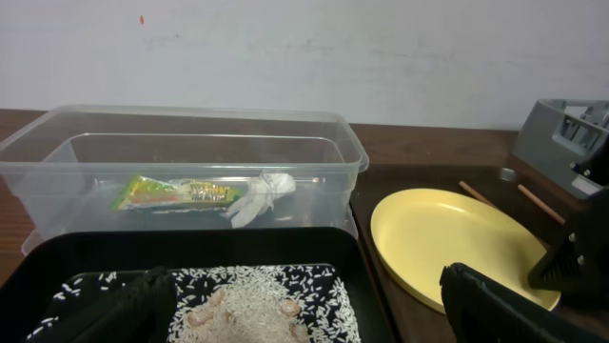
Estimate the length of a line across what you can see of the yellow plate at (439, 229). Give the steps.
True span: about 17.4 cm
Edges: (378, 251), (542, 247)
Span in pixels = sqrt((542 - 378)^2 + (251 - 247)^2) = 164 px
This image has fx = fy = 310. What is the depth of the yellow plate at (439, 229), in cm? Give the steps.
Distance = focal length * true span / span in pixels = 310 * 17.4 / 164 = 32.9 cm
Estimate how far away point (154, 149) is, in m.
0.37
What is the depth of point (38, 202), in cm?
25.4
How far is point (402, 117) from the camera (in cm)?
62.4
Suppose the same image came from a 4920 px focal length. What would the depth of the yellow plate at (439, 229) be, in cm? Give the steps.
Distance = focal length * true span / span in pixels = 4920 * 17.4 / 164 = 522.0 cm
